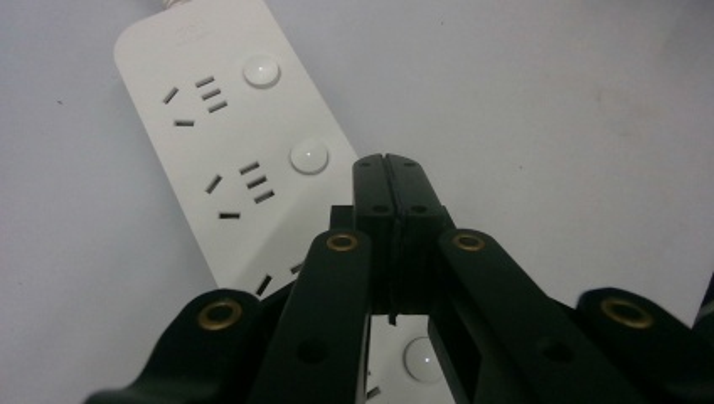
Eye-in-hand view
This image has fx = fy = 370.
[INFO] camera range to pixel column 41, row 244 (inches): 6
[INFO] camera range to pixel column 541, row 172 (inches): 7
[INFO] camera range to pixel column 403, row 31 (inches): 8
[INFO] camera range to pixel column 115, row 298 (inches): 6
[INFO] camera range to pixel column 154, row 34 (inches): 6
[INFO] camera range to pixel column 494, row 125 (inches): 7
